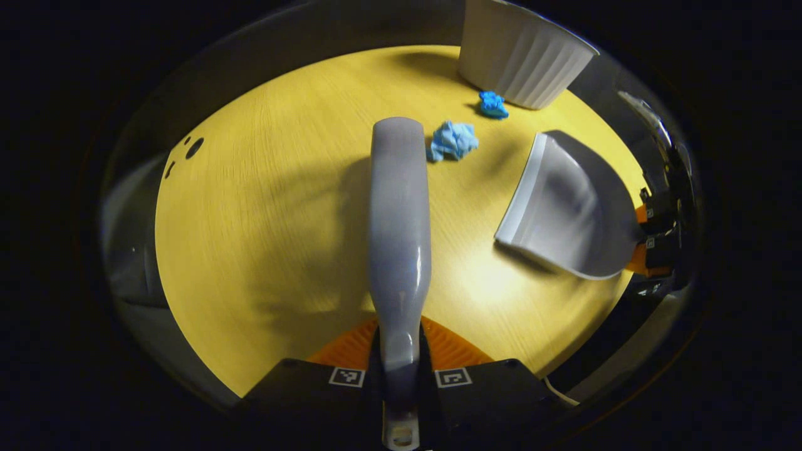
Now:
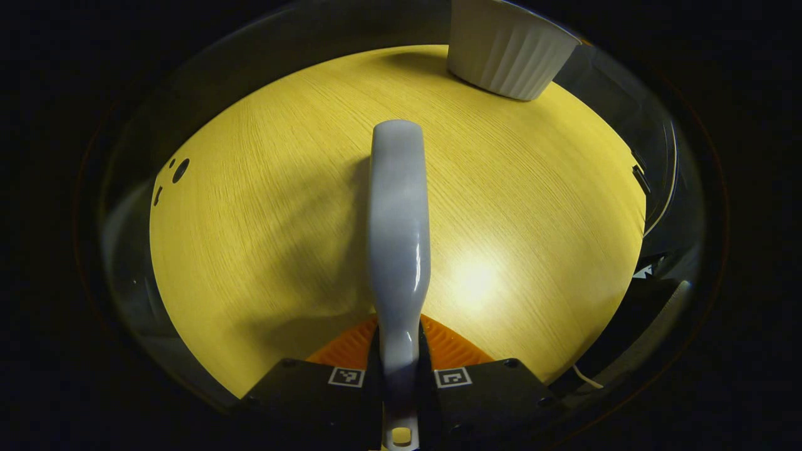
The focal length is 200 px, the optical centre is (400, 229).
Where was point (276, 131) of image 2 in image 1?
[287, 120]
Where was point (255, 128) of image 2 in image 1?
[269, 114]
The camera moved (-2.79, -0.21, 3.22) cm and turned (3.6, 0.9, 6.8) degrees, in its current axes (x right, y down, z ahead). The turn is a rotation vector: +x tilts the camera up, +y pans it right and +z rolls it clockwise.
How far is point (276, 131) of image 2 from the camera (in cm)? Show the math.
In image 1: (287, 120)
Lens distortion: too large to triangulate
Depth ≈ 20.2 cm
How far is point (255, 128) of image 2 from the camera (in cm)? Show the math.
In image 1: (269, 114)
Lens distortion: too large to triangulate
Depth ≈ 20.5 cm
